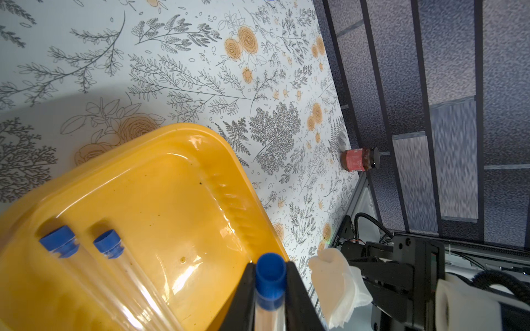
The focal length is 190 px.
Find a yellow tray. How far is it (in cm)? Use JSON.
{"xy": [166, 189], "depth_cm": 19.7}
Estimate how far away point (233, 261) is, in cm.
25.2
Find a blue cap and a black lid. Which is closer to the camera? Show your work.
Blue cap: pixel (107, 243), depth: about 15.3 cm
Black lid: pixel (374, 152), depth: about 46.2 cm
Compare the depths: 15.3 < 46.2
Closer to the camera: blue cap
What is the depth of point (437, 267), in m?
0.174
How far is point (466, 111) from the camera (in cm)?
43.5
